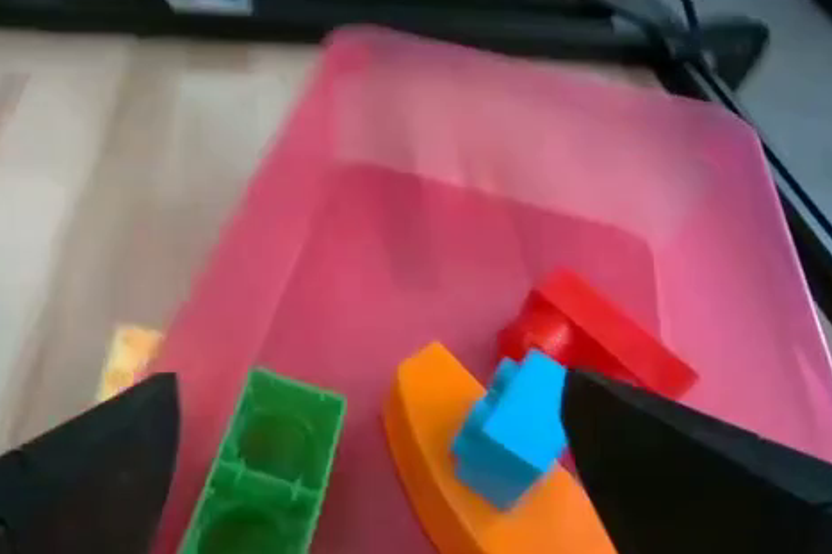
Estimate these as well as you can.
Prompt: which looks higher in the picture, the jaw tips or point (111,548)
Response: The jaw tips.

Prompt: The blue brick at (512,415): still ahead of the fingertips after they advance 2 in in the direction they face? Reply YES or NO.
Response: NO.

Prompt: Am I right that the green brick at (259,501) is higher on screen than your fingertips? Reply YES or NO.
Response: NO.

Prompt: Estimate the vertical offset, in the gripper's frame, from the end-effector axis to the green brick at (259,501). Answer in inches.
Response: Down by 1.9 in.

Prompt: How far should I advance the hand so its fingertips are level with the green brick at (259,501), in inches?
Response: About 1.3 in.

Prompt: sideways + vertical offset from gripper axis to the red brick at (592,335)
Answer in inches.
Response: Right by 3.3 in, down by 1.1 in.

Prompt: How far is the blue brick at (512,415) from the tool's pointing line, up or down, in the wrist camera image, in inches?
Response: Down by 0.9 in.

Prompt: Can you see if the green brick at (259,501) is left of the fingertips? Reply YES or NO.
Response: YES.

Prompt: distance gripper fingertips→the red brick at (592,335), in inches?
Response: About 5.1 in.

